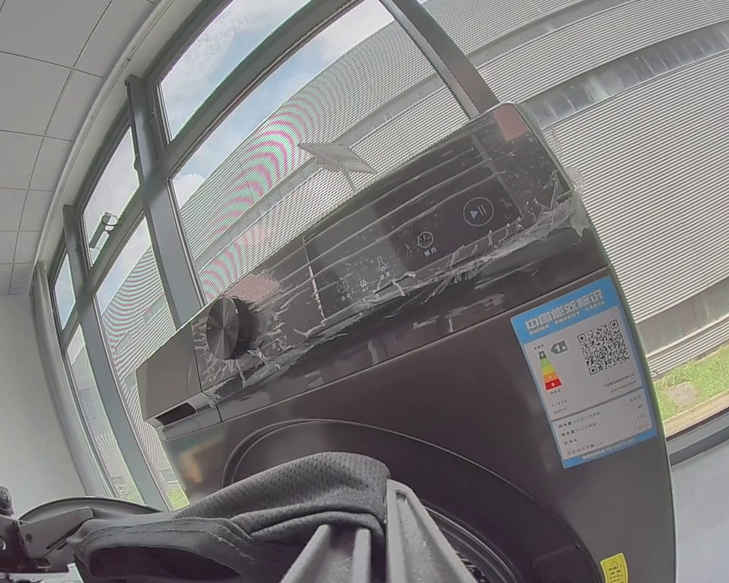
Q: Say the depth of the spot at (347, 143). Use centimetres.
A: 111.9 cm
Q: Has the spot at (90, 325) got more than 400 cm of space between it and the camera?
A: Nope
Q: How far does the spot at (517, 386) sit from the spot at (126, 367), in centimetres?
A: 265.7 cm
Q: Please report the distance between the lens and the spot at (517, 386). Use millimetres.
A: 183 mm
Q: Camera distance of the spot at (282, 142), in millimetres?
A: 1253 mm
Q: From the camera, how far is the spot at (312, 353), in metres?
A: 0.249 m
